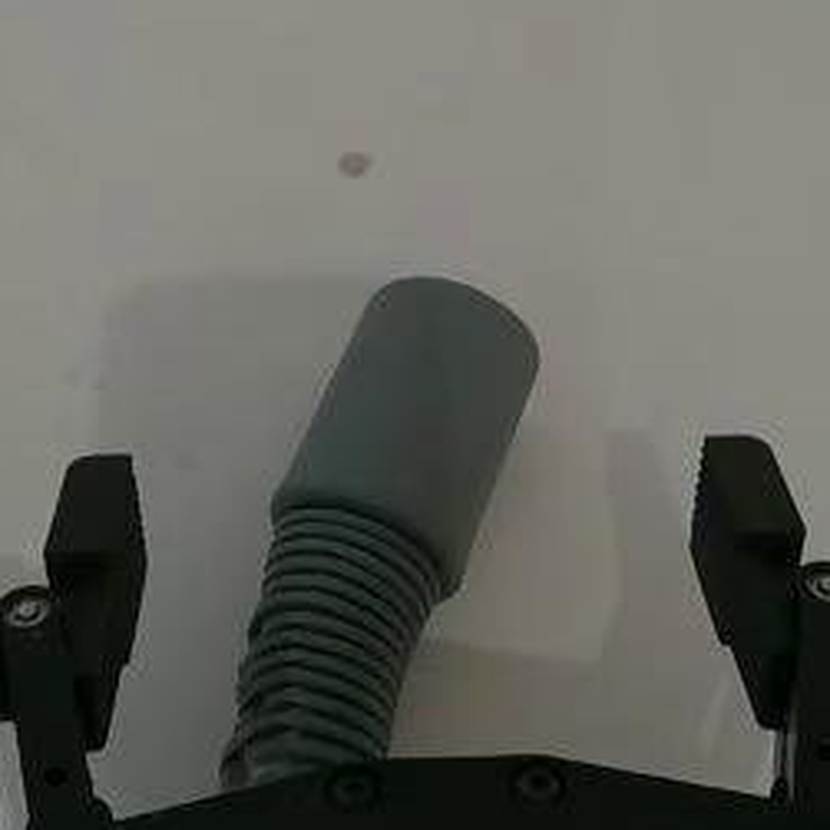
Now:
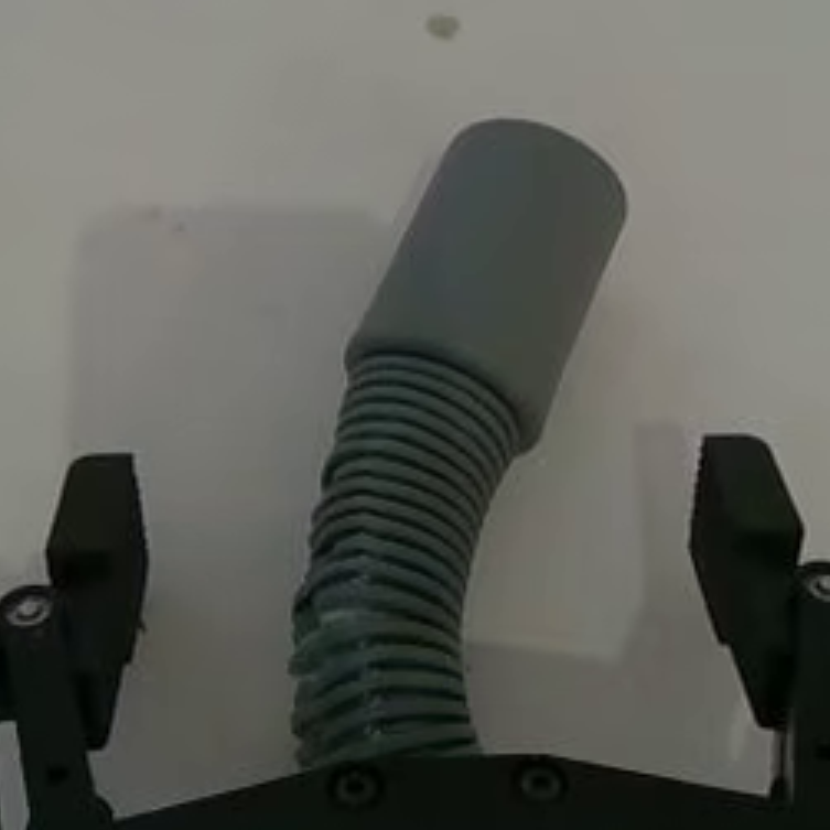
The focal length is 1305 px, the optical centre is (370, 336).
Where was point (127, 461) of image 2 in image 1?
on the gripper
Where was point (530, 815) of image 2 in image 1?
on the gripper
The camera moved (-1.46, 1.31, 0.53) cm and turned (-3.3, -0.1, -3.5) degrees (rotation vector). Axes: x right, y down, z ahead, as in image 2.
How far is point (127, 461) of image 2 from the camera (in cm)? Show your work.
Match in image 1: it moves with the camera, so can't triangulate
Depth by eye ≈ 16.9 cm
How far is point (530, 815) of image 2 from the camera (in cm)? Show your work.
Match in image 1: it moves with the camera, so can't triangulate
Depth by eye ≈ 11.6 cm
